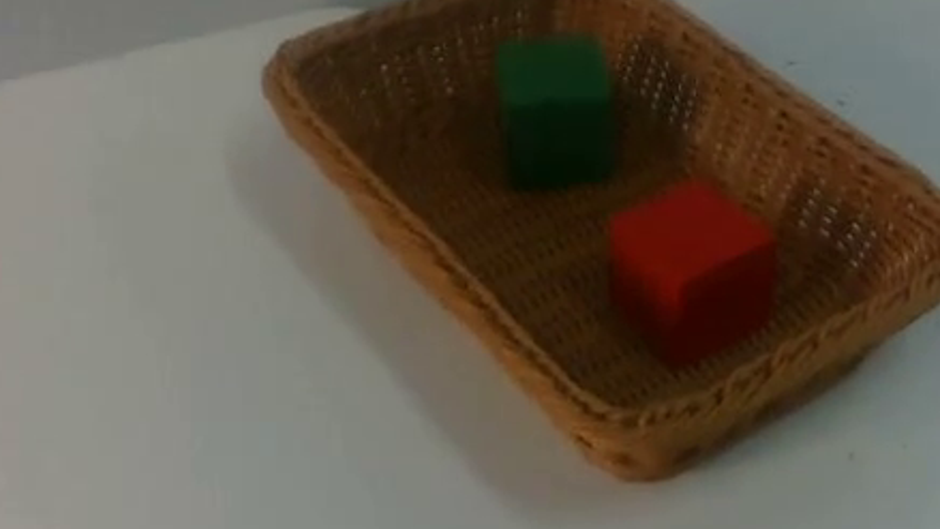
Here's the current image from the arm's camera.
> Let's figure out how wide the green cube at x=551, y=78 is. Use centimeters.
4.9 cm
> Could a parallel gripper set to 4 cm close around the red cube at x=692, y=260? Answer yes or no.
No
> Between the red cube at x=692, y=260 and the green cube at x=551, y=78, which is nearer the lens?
The red cube
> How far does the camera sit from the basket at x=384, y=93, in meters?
0.631 m
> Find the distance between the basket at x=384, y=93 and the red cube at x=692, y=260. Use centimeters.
20.4 cm
